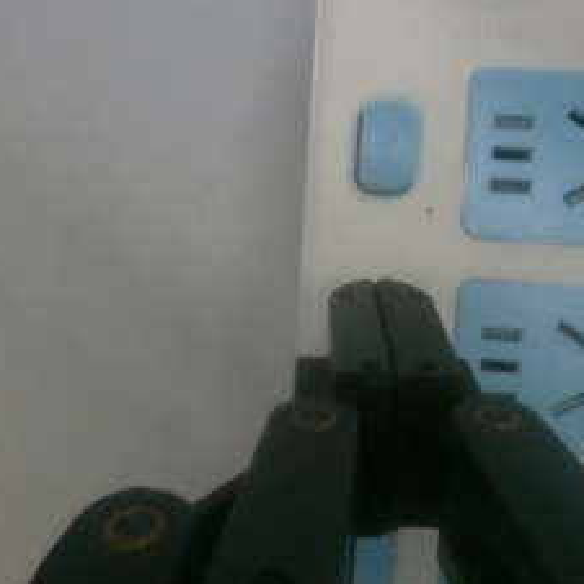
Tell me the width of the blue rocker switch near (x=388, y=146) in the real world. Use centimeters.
1 cm wide.
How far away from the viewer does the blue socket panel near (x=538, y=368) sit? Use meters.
0.11 m from the camera.
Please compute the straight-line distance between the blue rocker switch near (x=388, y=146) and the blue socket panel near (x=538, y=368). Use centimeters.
Estimated: 5 cm.
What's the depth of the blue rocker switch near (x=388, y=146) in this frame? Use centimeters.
Roughly 11 cm.
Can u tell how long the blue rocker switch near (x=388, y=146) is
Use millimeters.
Roughly 19 mm at its longest.
